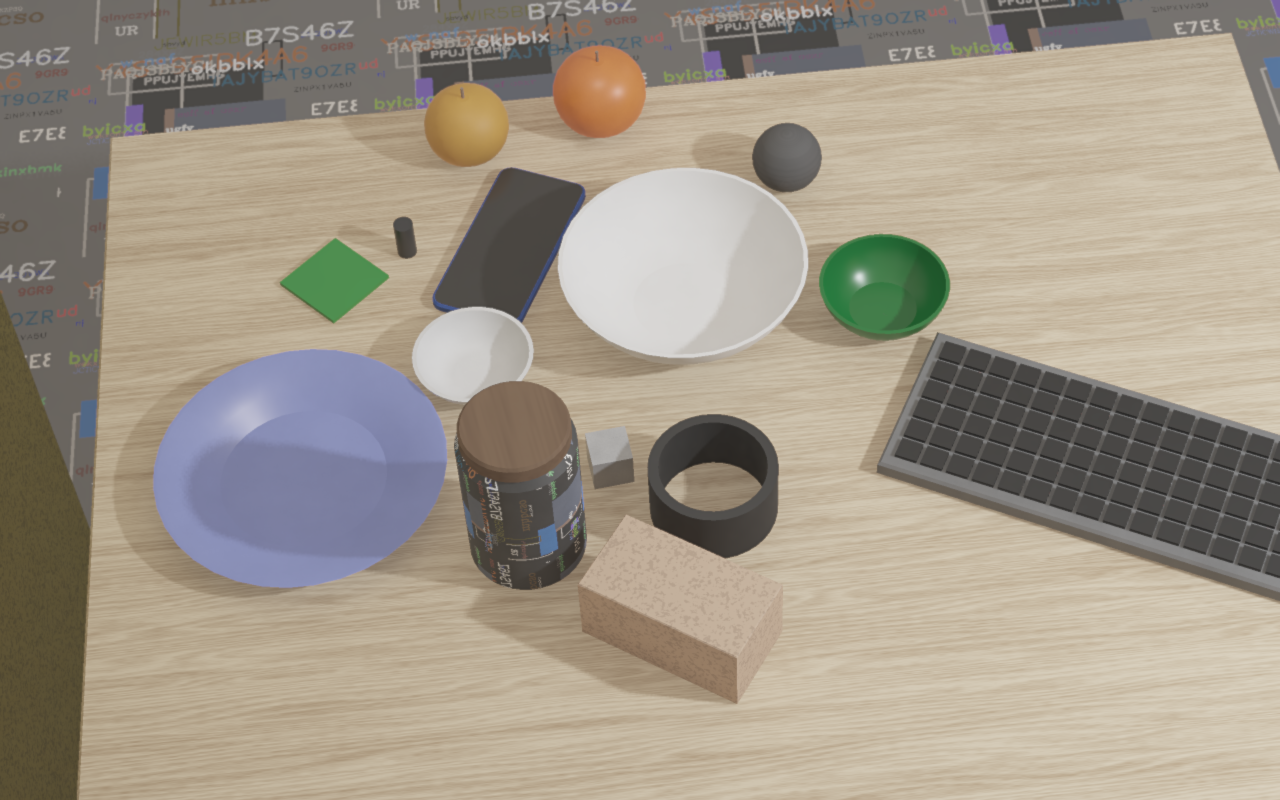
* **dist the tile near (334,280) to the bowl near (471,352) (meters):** 0.13
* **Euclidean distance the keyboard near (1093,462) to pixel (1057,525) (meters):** 0.06
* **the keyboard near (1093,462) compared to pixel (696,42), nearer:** keyboard near (1093,462)
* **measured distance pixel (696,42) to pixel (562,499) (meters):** 1.39
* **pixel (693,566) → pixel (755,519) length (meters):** 0.07
